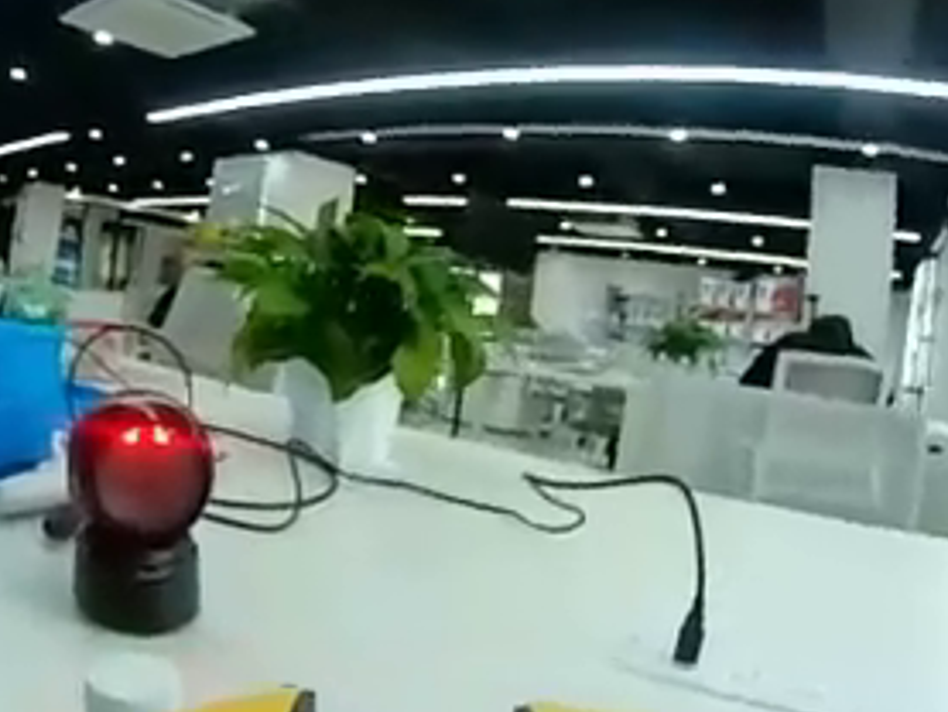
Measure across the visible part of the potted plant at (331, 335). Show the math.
Real span ≈ 29.5 cm
Endpoints: (239, 367), (472, 287)
Apparent span = √((472 - 239)² + (367 - 287)²) = 246 px
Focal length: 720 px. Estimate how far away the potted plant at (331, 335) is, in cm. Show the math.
Distance = focal length · real span / apparent span = 720 · 29.5 / 246 = 86.3 cm
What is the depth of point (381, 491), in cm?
80.4
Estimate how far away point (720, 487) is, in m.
1.059
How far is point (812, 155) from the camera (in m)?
4.677
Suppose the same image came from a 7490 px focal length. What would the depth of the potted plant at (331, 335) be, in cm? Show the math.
Distance = focal length · real span / apparent span = 7490 · 29.5 / 246 = 898.2 cm
